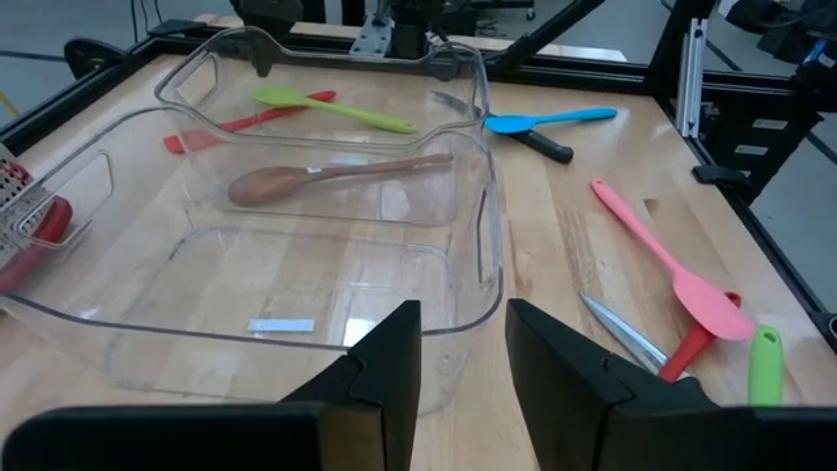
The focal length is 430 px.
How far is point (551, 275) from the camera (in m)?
0.342
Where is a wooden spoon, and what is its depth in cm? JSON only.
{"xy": [268, 183], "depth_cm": 39.8}
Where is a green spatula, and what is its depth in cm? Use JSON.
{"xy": [396, 124], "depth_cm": 49.5}
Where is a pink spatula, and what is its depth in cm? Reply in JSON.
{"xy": [704, 300], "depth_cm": 31.1}
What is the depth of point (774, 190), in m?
1.932
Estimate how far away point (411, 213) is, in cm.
38.8
